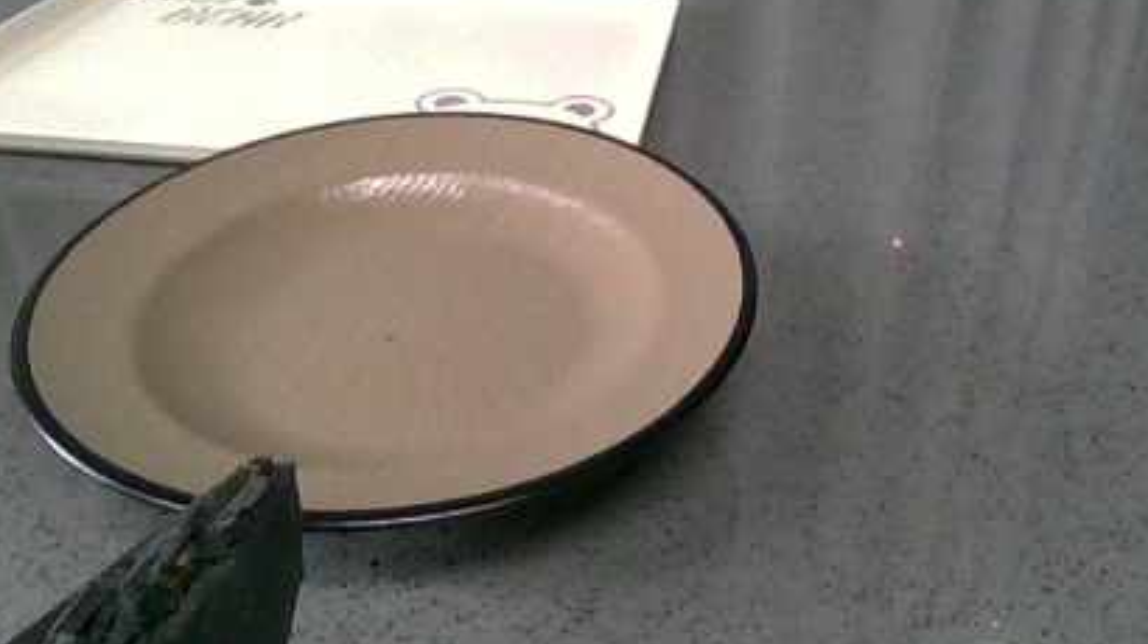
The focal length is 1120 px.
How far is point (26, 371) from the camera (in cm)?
30.3
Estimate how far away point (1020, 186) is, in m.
0.512
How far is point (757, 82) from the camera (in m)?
0.614
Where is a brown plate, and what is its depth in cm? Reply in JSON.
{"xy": [443, 312], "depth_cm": 38.4}
